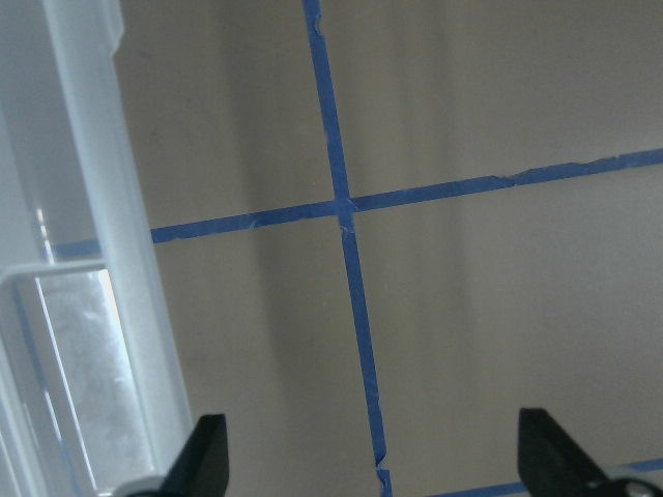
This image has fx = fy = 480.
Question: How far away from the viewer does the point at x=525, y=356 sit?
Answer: 0.352 metres

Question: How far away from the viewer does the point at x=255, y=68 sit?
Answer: 0.305 metres

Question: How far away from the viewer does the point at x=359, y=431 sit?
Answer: 0.362 metres

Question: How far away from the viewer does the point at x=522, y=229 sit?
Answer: 0.331 metres

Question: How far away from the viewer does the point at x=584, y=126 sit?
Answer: 0.317 metres

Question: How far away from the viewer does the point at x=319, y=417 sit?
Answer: 0.359 metres

